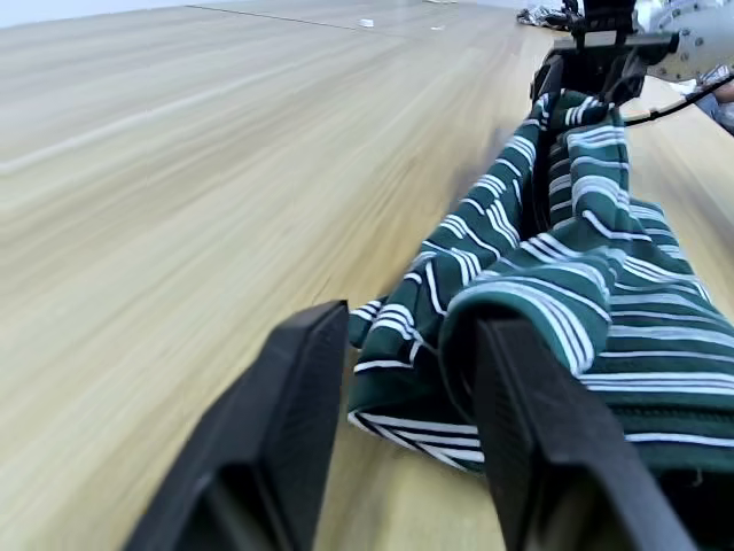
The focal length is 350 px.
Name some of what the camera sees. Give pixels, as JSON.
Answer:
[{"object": "striped cloth", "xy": [572, 288]}]

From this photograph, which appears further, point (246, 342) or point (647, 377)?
point (246, 342)

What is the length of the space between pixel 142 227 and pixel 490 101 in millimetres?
402

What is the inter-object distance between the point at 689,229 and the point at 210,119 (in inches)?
15.68

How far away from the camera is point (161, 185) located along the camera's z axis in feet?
0.716

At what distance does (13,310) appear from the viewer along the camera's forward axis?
141mm

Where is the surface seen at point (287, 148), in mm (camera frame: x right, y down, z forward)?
(-69, -116, 277)

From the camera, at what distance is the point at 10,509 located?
0.314ft

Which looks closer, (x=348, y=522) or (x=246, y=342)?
(x=348, y=522)

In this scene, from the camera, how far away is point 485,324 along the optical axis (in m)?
0.076

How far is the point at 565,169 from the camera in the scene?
19.7 cm

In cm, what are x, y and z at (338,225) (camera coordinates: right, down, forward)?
(-2.1, -4.3, 21.5)

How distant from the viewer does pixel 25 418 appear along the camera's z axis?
11.4 cm

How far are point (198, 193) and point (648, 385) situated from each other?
0.791ft

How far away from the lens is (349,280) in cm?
18.1

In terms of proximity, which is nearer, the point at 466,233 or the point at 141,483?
the point at 141,483

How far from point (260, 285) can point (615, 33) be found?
34.0 cm

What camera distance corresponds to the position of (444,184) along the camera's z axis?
0.268 meters
